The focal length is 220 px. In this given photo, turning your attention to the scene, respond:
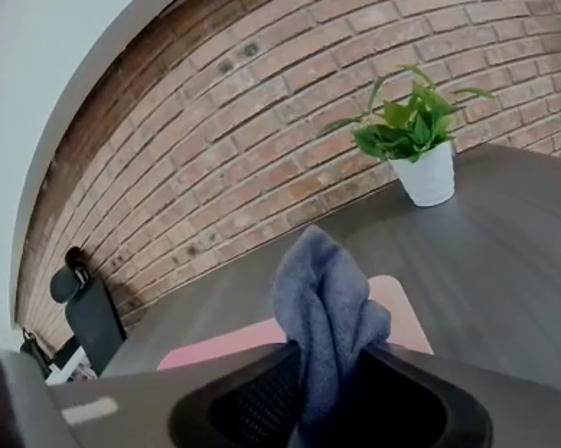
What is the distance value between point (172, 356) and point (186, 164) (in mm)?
458

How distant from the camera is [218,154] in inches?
21.95

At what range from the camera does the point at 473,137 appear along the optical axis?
1.281ft

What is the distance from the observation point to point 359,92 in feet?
1.41

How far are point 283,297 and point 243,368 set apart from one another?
4.5 centimetres

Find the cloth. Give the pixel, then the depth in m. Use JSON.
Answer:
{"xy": [322, 308], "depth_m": 0.101}

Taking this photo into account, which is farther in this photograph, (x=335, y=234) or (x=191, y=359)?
(x=335, y=234)

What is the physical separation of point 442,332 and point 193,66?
0.69 metres

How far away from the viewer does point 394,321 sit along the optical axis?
0.18 meters

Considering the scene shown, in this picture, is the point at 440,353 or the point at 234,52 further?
the point at 234,52

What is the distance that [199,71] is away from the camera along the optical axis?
48.6cm

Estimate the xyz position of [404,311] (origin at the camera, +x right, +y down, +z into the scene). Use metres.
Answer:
(0.119, 0.087, 0.180)

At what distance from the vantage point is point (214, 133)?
538 millimetres

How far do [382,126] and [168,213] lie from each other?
62.5 cm

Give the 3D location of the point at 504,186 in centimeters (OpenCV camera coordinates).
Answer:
(34.1, -6.7, 22.7)

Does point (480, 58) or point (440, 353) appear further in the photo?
point (480, 58)

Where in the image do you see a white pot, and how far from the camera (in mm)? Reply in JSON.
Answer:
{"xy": [424, 175], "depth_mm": 281}

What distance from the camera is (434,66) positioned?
36.0cm

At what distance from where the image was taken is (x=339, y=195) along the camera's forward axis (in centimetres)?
52.9
